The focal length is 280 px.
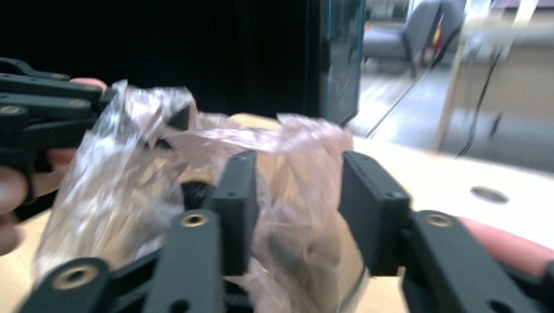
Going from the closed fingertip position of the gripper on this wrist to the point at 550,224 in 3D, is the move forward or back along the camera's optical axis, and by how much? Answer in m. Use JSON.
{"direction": "forward", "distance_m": 0.229}

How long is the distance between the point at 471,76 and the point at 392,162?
46.38 inches

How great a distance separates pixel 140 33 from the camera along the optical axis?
109.3 centimetres

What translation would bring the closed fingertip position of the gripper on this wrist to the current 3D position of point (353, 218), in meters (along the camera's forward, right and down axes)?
(-0.019, 0.017, 0.012)

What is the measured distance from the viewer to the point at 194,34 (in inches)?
51.06

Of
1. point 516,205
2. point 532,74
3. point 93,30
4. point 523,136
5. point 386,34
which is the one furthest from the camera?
point 386,34

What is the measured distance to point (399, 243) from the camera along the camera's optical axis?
0.252 ft

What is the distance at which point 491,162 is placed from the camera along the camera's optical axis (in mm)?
1548

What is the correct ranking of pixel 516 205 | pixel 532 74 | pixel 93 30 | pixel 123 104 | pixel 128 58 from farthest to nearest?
pixel 532 74 → pixel 128 58 → pixel 93 30 → pixel 516 205 → pixel 123 104

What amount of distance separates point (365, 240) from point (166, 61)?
4.299 ft

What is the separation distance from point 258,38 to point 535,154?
166.4cm

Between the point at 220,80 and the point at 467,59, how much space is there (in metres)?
1.198

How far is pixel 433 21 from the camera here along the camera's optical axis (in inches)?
119.49

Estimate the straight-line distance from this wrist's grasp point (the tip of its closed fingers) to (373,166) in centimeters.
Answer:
3.0

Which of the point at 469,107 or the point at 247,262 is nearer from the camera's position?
the point at 247,262

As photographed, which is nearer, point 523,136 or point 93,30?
point 93,30

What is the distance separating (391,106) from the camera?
2.361 meters

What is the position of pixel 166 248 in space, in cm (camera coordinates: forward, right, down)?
(6.1, -2.4, 2.0)

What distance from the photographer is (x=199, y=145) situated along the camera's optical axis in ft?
0.470

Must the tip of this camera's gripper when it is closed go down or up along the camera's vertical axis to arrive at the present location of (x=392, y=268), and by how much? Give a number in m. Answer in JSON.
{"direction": "down", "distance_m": 0.023}

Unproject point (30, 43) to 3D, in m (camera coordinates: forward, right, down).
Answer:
(0.828, -0.721, -0.335)

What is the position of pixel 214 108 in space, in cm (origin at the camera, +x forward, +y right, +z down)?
(150.2, -32.2, -25.7)

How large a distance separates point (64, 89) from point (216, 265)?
0.138 meters

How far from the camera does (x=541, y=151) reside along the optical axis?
5.271ft

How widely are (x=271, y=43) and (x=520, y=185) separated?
124.8cm

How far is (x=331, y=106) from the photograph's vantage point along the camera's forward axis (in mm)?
1693

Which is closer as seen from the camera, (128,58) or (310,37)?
(128,58)
